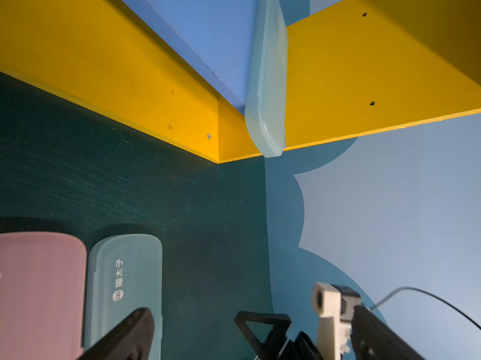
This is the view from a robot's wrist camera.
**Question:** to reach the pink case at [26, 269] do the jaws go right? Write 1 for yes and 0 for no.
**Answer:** 0

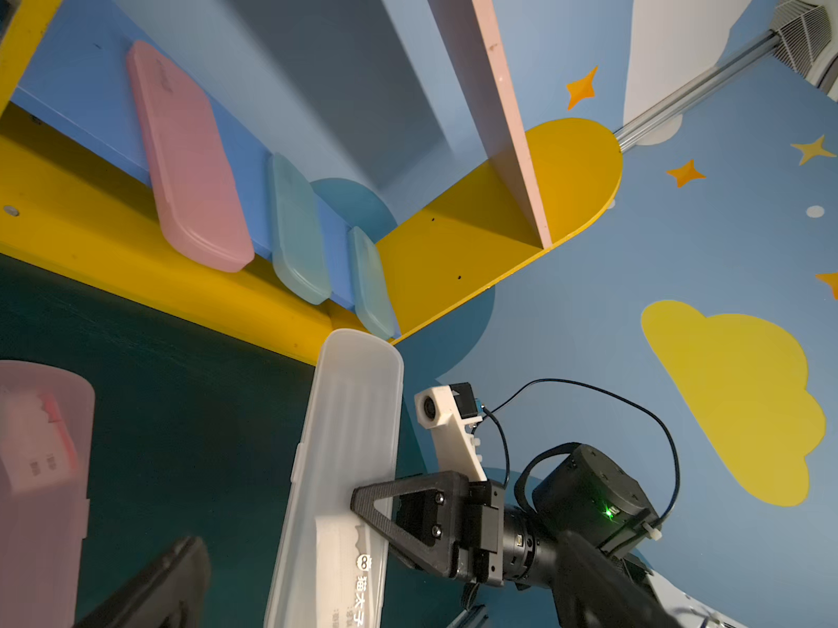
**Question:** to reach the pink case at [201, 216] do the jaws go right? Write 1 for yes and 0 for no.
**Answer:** 0

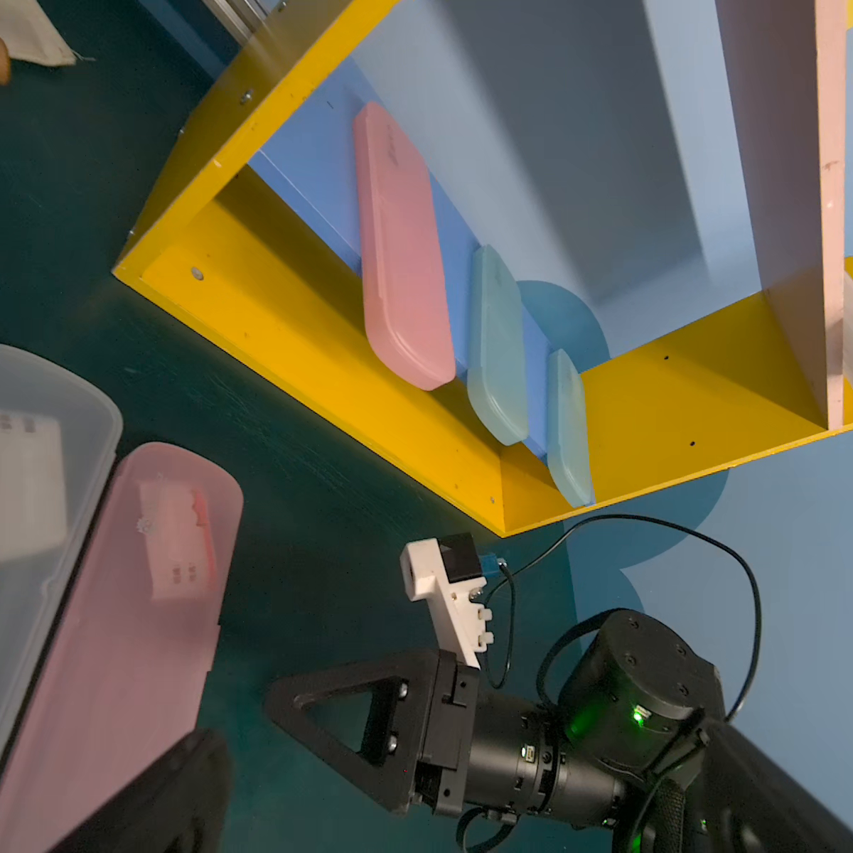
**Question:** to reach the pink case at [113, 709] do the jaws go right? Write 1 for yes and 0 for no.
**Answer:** 0

